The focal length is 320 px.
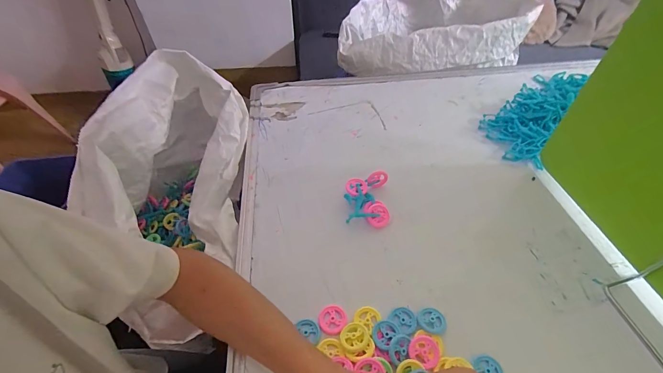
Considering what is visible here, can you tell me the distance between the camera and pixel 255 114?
0.576 metres

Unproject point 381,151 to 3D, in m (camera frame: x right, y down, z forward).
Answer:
(0.078, -0.054, 0.497)

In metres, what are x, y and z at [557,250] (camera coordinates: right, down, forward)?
(0.276, 0.078, 0.395)

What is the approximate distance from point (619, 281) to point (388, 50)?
1.681ft

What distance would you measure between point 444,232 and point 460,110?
0.275 m

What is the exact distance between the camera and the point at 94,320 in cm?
26.3

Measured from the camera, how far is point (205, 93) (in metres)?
0.530

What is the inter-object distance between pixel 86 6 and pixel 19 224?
1204mm

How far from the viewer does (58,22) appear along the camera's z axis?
1093mm

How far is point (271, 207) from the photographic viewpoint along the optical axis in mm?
442

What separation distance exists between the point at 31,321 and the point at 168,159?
0.414 meters

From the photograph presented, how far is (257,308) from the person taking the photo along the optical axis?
0.296 metres

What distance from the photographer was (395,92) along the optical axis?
608 mm

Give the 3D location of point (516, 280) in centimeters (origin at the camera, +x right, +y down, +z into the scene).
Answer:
(21.1, 10.8, 36.8)

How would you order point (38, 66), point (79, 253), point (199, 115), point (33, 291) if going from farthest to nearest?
point (38, 66) > point (199, 115) > point (79, 253) > point (33, 291)

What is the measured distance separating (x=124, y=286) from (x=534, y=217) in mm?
469

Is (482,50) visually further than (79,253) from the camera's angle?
Yes

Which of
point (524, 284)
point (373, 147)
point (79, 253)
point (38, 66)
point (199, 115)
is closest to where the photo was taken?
point (79, 253)

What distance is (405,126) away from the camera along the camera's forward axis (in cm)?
54.7

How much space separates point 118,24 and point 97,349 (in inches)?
48.03

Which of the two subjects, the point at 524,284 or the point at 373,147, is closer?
the point at 524,284

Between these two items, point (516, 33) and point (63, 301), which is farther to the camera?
point (516, 33)

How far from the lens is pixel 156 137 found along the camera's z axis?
456 mm
